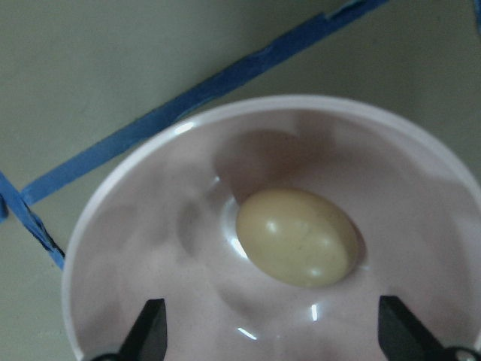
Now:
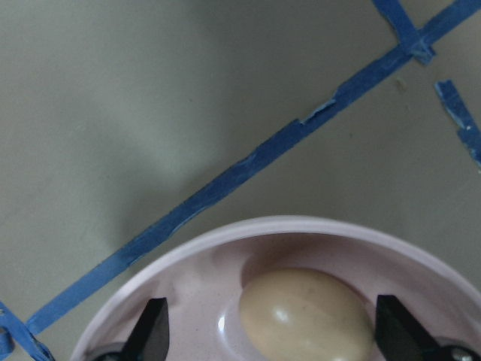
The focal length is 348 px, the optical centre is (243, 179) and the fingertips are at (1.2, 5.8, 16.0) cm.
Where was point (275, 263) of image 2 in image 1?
[272, 181]
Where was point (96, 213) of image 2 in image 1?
[100, 88]
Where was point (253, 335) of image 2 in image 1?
[245, 245]
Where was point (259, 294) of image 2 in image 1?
[253, 209]
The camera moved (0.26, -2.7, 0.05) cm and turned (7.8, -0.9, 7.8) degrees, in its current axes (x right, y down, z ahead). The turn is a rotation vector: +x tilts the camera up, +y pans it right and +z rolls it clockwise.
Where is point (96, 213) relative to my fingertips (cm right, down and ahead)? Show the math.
In image 1: (100, 88)
Lens distortion: small
With the camera's turn undone = (100, 88) rotated by (-7.8, 0.9, -7.8) degrees = (102, 157)
Parallax in y = 157 - 213 = -56 px
Pixels from centre = 157 - 179 = -22 px
Depth = (focal length × move down - pixels from centre × move ahead) / parallax = (348 × (-2.7) - (-22) × 0.05) / (-56) = (-939.6 - (-1.1)) / (-56) = -938.5 / (-56) = 16.8 cm
Right of the camera = (x - centre x) × depth / focal length = (96 - 243) × 16.8 / 348 = -7.1 cm
Down from the camera = (y - centre y) × depth / focal length = (213 - 179) × 16.8 / 348 = 1.6 cm
From the fingertips = (right, down, depth) - fingertips = (-7.1, 1.6, 16.8) - (1.2, 5.8, 16.0) = (-8.3, -4.2, 0.8) cm
If I closed now, would that point be between the fingertips? no
